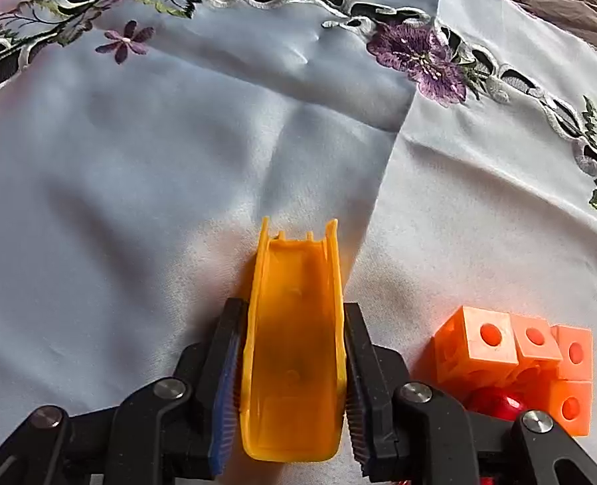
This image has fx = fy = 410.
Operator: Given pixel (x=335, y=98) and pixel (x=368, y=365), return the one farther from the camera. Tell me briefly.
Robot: Of the two, pixel (x=335, y=98) and pixel (x=368, y=365), the farther is pixel (x=335, y=98).
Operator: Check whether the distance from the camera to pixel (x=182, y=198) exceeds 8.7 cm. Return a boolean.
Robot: true
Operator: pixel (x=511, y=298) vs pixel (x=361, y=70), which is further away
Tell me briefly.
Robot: Given pixel (x=511, y=298) and pixel (x=361, y=70), the farther one from the lens is pixel (x=361, y=70).
